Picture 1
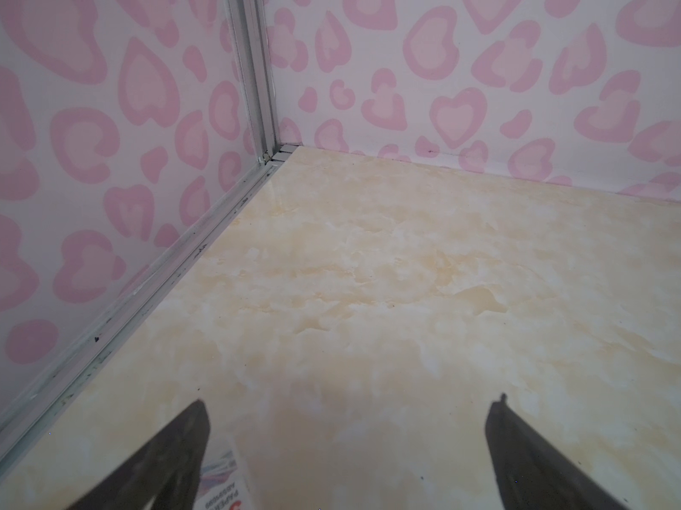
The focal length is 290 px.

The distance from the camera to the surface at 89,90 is twenty-five centimetres.
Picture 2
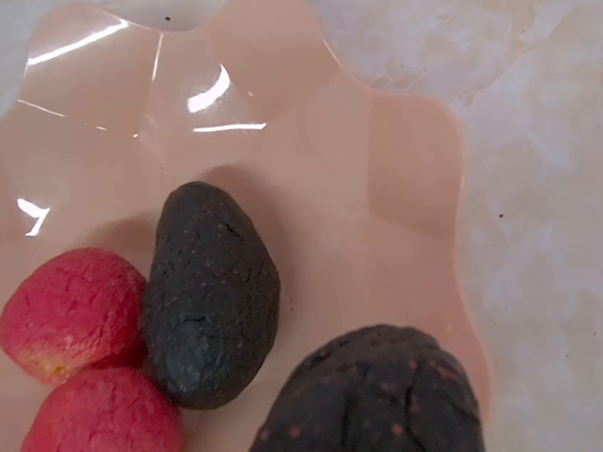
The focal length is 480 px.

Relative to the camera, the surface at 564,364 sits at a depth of twenty centimetres.
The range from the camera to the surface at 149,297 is twenty centimetres.
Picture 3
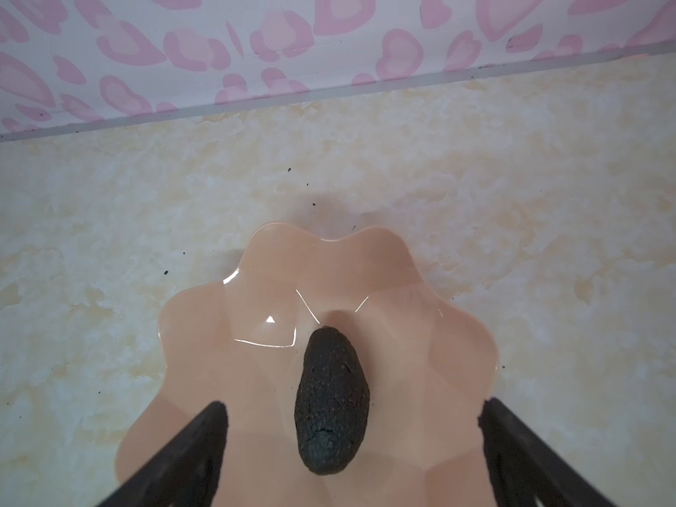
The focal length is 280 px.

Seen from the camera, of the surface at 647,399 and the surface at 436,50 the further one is the surface at 436,50.
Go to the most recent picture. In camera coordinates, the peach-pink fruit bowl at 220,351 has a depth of twenty-four centimetres.
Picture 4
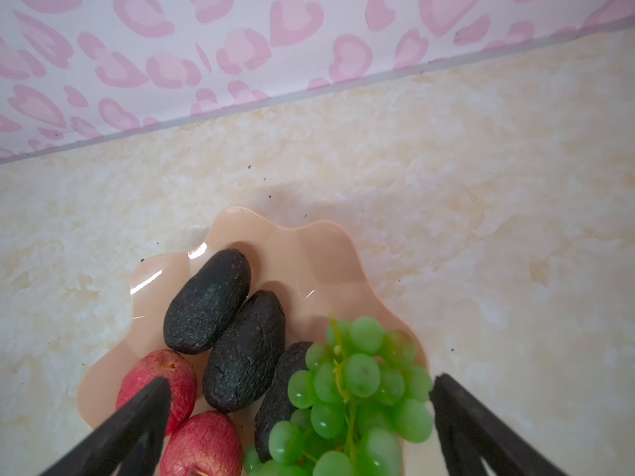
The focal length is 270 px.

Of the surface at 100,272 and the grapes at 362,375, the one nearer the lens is the grapes at 362,375.
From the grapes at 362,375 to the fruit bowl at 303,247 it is twelve centimetres.
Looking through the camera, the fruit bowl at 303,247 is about twenty-three centimetres away.
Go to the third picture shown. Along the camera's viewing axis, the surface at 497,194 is twenty-eight centimetres out.
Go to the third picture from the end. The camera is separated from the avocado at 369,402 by eight centimetres.
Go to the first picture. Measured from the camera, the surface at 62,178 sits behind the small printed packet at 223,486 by ten centimetres.
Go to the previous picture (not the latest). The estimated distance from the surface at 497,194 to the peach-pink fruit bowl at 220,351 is twenty-nine centimetres.
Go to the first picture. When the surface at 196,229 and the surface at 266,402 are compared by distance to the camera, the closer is the surface at 266,402.
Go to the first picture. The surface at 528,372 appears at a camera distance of twenty centimetres.
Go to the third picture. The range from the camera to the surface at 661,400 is twenty centimetres.
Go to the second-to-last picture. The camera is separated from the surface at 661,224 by twenty-four centimetres.
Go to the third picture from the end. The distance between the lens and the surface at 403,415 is seven centimetres.
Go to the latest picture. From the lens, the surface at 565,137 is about twenty-eight centimetres away.
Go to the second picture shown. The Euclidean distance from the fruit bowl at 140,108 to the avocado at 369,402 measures twenty-one centimetres.
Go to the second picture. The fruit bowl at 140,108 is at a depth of twenty-five centimetres.
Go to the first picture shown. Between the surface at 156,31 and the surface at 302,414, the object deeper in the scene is the surface at 156,31.
